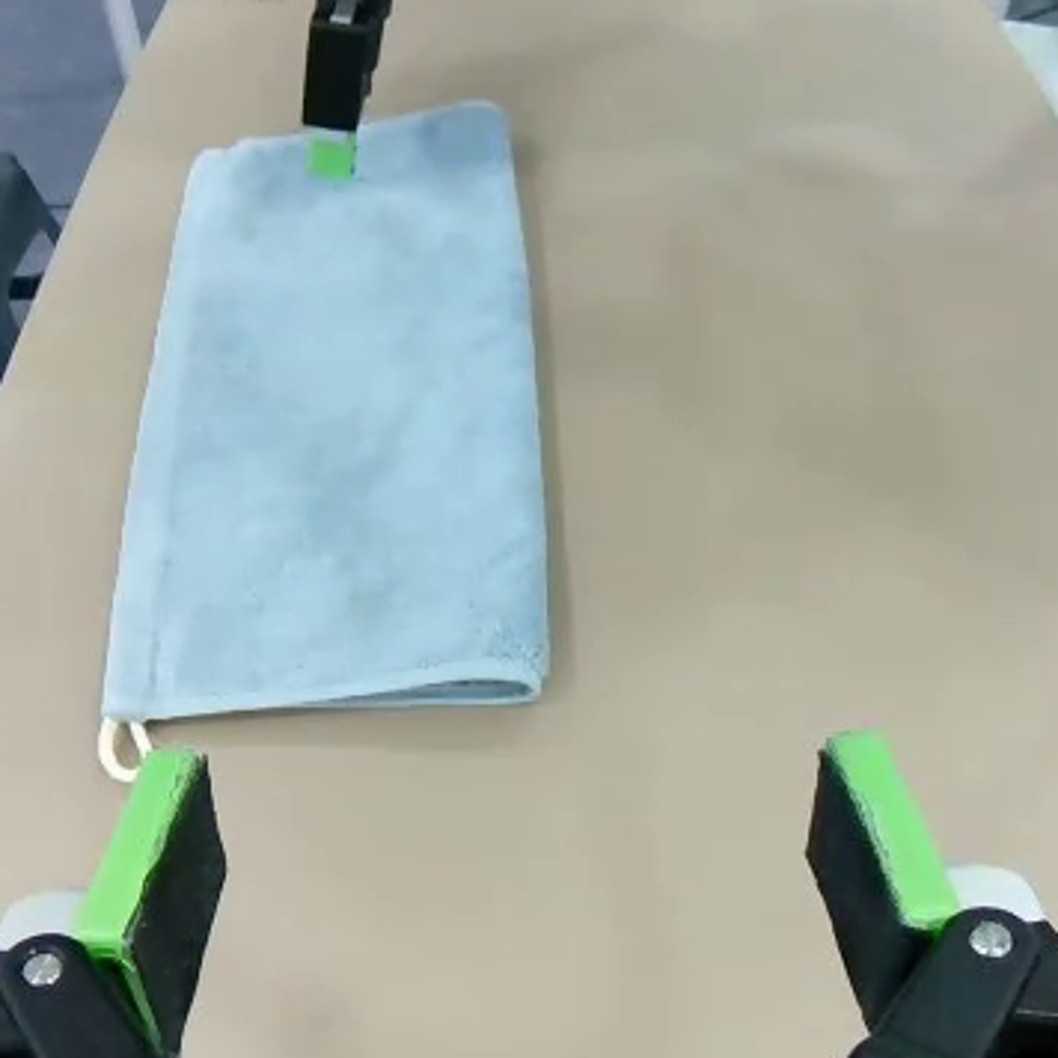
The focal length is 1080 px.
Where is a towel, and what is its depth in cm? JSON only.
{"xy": [334, 497], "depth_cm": 44.5}
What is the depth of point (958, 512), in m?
0.437
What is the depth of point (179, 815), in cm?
11.9
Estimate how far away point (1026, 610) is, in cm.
40.9
